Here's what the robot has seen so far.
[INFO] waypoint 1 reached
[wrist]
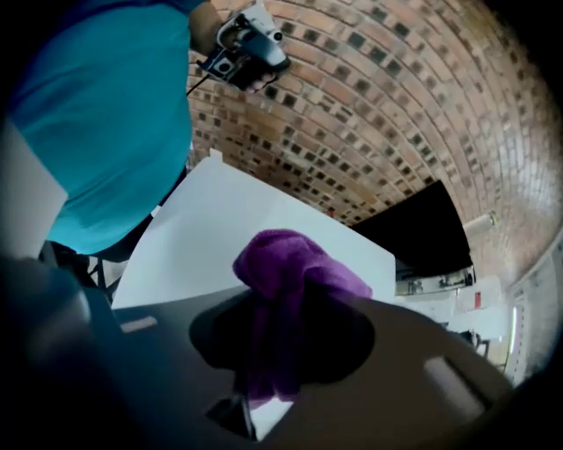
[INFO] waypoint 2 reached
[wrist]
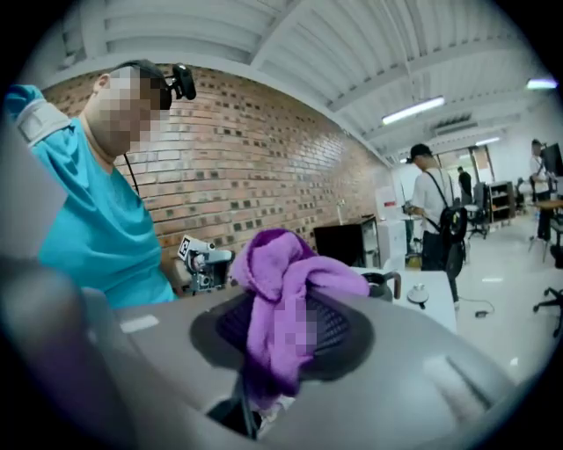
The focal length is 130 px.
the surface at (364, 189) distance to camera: 201.3 centimeters
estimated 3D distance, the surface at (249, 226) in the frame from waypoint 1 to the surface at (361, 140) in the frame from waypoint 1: 52.4 centimeters
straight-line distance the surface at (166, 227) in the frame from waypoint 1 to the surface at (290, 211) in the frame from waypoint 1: 29.6 centimeters
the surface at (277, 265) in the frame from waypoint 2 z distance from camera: 9.8 centimeters
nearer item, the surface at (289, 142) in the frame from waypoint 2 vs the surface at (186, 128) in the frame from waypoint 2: the surface at (186, 128) in the frame from waypoint 2
